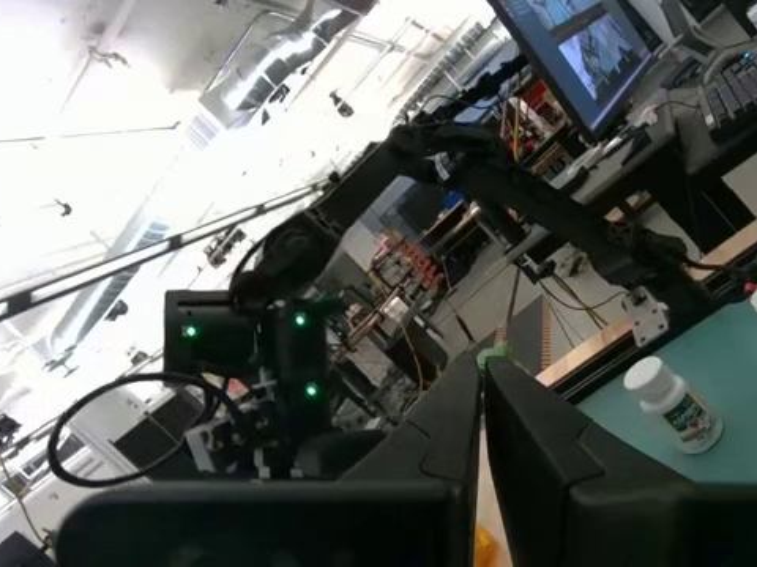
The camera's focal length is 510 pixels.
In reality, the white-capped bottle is 1.6in wide.
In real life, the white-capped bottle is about 4.0in long.
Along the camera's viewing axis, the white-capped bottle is 19.0in out.
